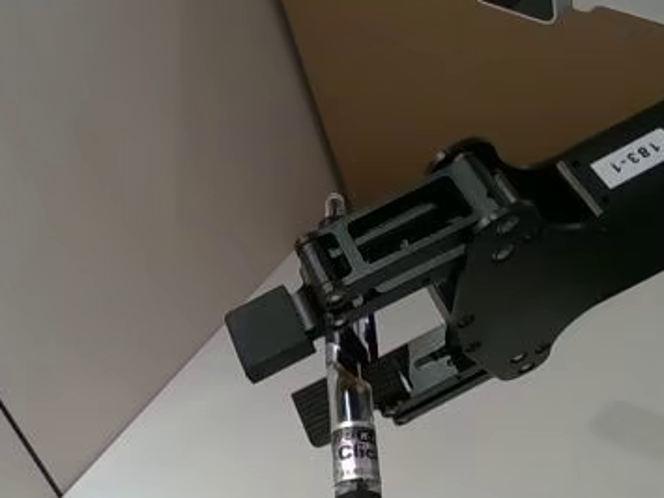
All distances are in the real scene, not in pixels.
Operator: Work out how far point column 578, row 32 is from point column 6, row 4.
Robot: 51.6 cm
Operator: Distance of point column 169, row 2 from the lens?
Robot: 72.3 cm
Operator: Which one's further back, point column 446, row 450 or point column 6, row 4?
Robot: point column 6, row 4
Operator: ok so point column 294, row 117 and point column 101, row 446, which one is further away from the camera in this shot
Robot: point column 294, row 117
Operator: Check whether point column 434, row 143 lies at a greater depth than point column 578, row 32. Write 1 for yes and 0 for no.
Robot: 1
